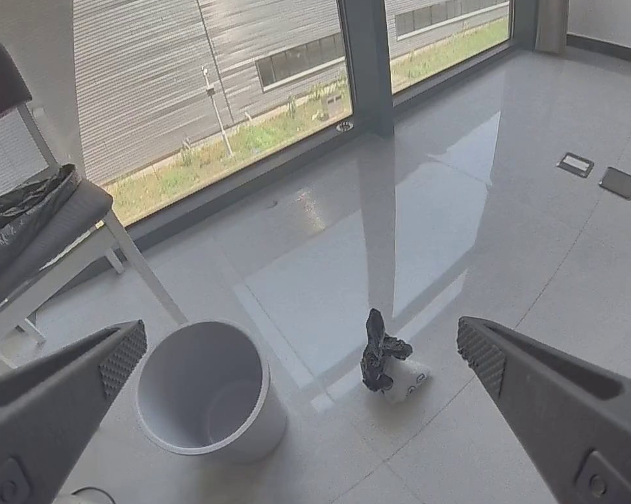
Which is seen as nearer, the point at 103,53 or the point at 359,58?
the point at 103,53

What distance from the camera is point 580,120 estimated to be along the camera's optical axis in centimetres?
116.2

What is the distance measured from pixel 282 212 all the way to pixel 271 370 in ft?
1.712

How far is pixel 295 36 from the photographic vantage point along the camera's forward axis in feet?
3.296

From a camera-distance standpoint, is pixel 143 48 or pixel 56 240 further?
pixel 143 48

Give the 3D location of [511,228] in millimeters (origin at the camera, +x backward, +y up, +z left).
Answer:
(-898, 44, -563)

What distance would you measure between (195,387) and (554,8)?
260.0cm

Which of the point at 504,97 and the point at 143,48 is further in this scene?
the point at 504,97

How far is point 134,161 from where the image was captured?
0.960m

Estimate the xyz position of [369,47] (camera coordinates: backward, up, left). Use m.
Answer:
(-1.045, 0.726, -0.206)

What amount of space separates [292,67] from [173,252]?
77.1cm

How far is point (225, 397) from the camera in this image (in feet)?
2.360

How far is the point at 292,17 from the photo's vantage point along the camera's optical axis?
0.952m

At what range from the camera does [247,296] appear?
0.906 metres

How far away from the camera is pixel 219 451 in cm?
45.8

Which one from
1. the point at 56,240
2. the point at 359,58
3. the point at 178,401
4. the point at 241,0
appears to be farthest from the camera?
the point at 359,58

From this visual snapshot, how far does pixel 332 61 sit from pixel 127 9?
2.533 ft

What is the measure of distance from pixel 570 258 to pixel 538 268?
0.102 m

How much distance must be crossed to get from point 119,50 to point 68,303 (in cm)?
80.6

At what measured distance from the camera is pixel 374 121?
50.39 inches

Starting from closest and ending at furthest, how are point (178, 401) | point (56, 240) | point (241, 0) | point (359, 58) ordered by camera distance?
point (56, 240) < point (178, 401) < point (241, 0) < point (359, 58)

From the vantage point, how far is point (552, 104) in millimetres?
1282

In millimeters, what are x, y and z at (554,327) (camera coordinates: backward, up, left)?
(-692, -201, -538)
